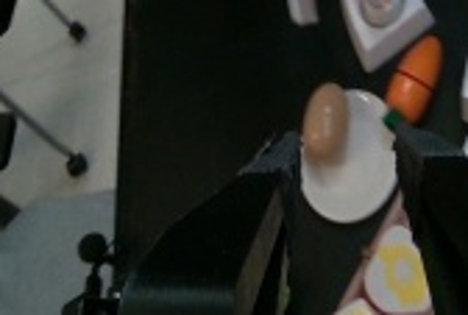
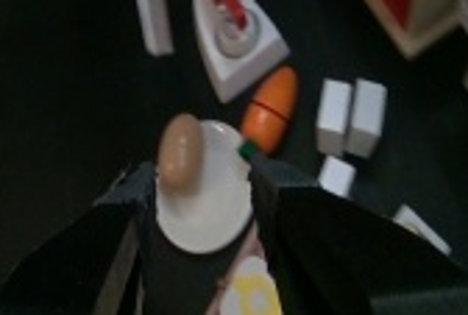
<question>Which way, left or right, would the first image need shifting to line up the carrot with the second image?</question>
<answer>left</answer>
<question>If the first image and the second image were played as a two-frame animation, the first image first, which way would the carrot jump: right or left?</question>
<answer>left</answer>
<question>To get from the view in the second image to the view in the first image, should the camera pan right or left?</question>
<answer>left</answer>
